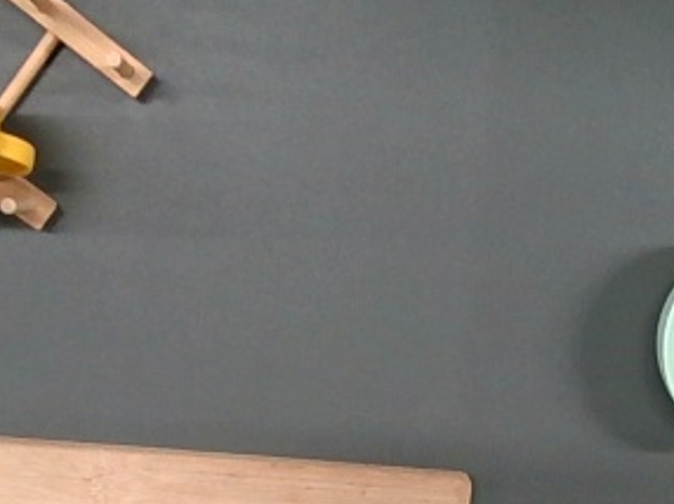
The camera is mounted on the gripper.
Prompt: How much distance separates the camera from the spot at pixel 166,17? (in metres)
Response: 0.576 metres

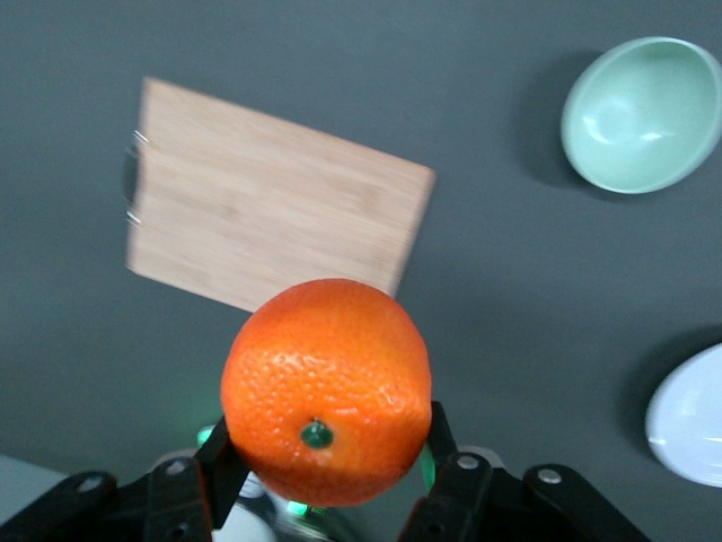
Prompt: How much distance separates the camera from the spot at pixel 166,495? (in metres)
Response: 0.102 metres

